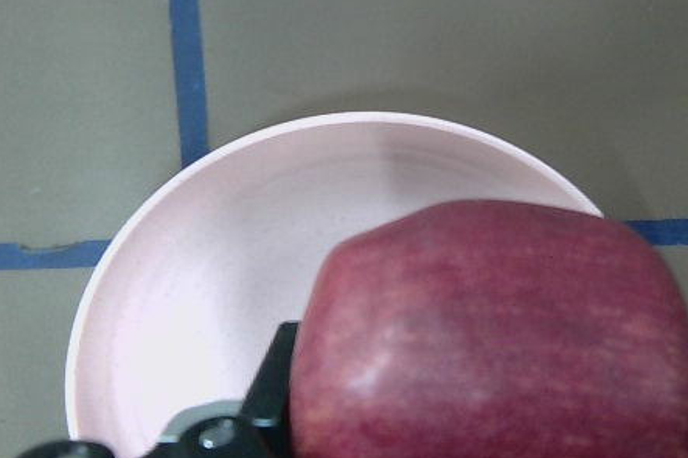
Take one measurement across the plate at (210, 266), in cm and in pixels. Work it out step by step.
Actual size ≈ 15.4 cm
Edges: (67, 361), (491, 137)
Apparent size = √((491 − 67)² + (361 − 137)²) = 480 px
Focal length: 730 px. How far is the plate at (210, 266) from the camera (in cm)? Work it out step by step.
Distance = focal length × actual size ÷ apparent size = 730 × 15.4 ÷ 480 = 23.4 cm
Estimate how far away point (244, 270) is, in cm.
25.0
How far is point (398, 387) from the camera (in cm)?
11.7
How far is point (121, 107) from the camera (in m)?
0.24
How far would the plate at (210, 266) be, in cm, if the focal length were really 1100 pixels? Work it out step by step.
Distance = focal length × actual size ÷ apparent size = 1100 × 15.4 ÷ 480 = 35.3 cm
